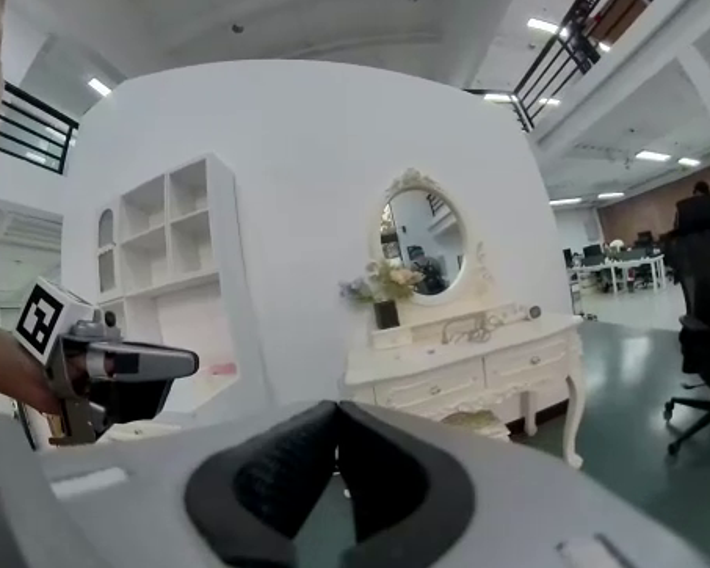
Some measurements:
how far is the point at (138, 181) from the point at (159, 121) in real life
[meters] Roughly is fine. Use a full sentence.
distance from the point at (159, 121) to the point at (138, 181) is roughly 0.5 metres
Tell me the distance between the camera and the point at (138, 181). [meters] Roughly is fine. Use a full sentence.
From the lens, the point at (138, 181) is about 1.3 metres away.
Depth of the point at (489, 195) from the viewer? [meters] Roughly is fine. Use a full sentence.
The camera's distance to the point at (489, 195) comes out to 1.2 metres.
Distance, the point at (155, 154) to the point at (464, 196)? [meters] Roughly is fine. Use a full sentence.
The real-world distance between the point at (155, 154) and the point at (464, 196) is approximately 2.1 metres.
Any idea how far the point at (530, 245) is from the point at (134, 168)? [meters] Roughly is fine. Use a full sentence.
The point at (134, 168) lies at a distance from the point at (530, 245) of about 2.8 metres.
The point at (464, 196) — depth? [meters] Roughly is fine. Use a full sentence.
In this image, the depth of the point at (464, 196) is roughly 1.2 metres.
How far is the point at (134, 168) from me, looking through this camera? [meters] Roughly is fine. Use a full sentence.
The point at (134, 168) lies at roughly 1.3 metres from the camera.
